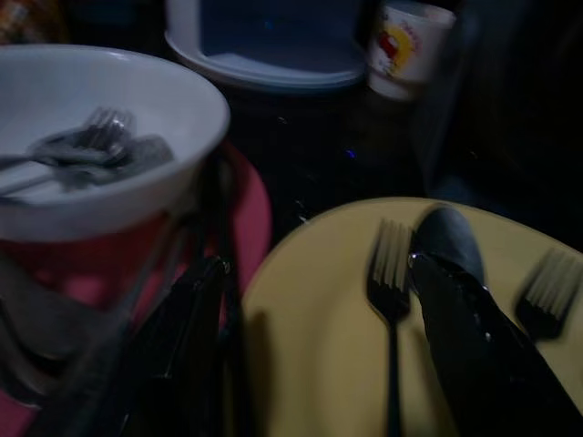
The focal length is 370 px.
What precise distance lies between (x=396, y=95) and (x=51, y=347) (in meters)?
0.34

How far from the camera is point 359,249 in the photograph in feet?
0.59

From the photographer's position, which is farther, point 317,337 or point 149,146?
point 149,146

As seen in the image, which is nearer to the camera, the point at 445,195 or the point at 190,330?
the point at 190,330

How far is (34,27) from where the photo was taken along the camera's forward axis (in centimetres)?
26.6

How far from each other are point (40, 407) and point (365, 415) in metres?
0.10

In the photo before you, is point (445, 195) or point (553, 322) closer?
point (553, 322)

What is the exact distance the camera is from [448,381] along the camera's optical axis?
0.283 feet

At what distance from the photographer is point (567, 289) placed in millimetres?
176

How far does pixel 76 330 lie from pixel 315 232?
104 mm

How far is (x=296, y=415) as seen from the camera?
0.12 meters

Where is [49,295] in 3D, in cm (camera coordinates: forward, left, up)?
(14.7, 9.8, -3.2)

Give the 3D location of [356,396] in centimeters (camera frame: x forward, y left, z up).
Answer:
(13.3, -2.2, -6.5)

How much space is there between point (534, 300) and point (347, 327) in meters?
0.09

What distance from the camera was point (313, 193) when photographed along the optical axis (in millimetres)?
232

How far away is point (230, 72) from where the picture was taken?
0.35 m

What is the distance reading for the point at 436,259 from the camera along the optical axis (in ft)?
0.34
